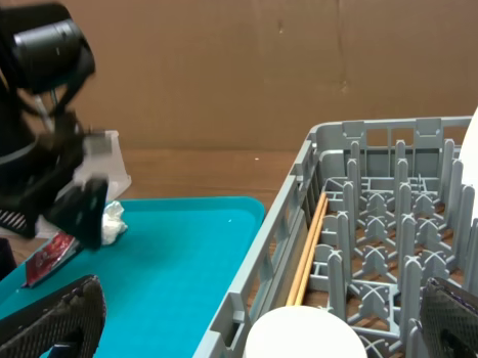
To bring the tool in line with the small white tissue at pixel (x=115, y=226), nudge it left.
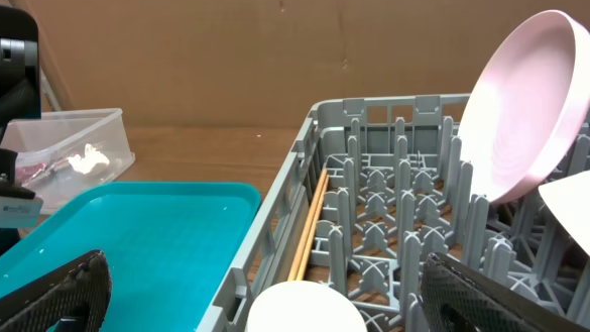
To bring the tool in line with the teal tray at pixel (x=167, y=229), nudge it left.
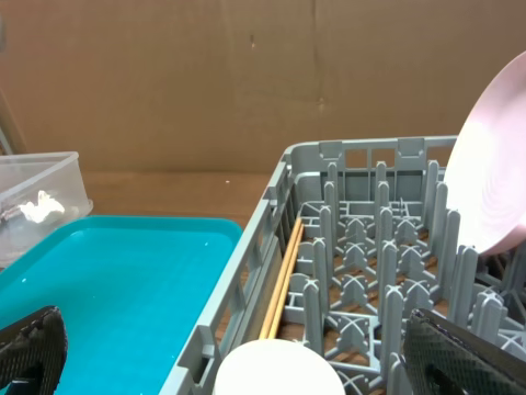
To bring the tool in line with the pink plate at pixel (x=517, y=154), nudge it right.
